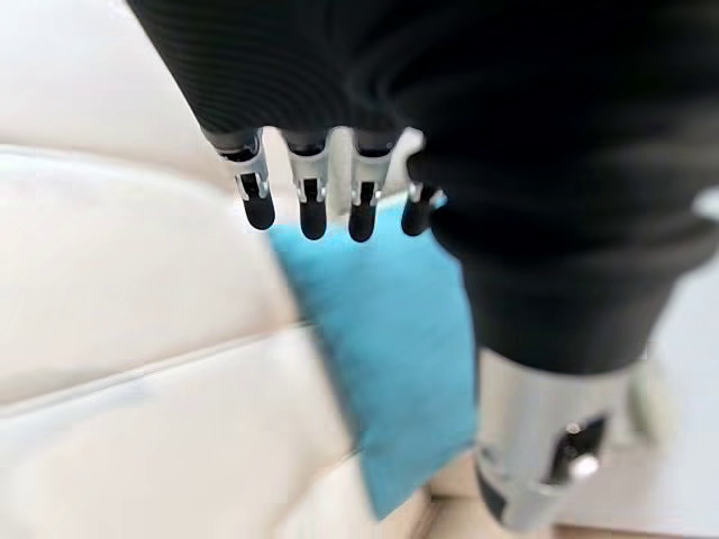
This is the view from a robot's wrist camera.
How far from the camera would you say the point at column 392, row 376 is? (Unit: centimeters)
Approximately 45.3 centimeters
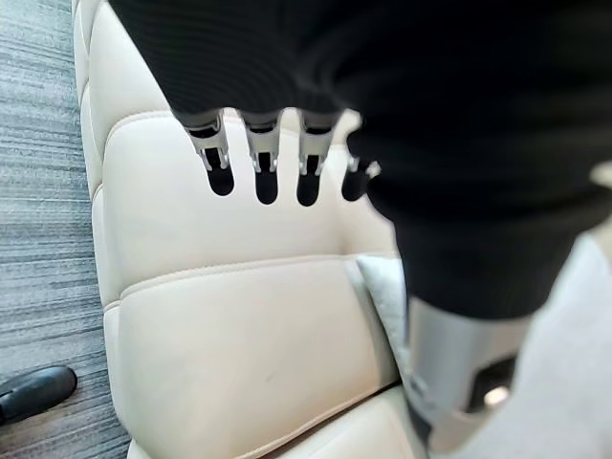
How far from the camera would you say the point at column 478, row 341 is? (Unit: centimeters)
Approximately 7.1 centimeters
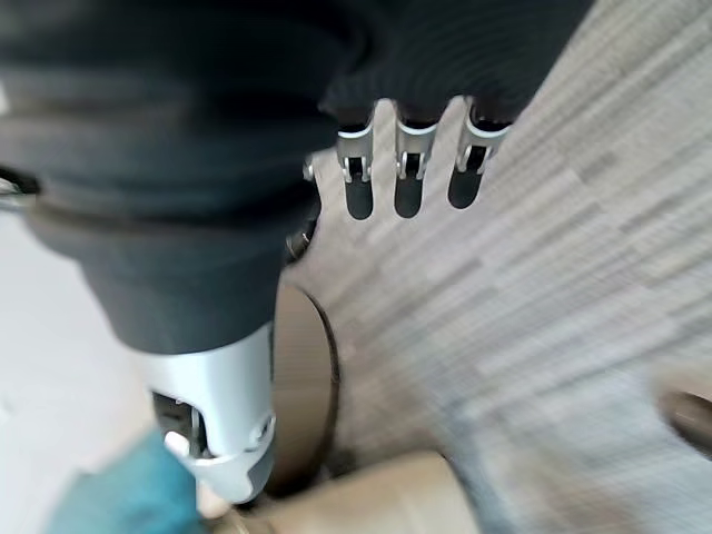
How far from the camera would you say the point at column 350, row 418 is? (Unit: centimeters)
Approximately 87.5 centimeters
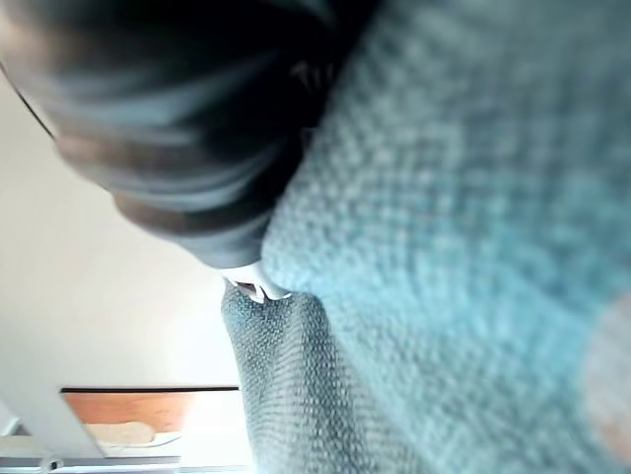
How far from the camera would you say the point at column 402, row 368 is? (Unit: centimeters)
Approximately 6.9 centimeters
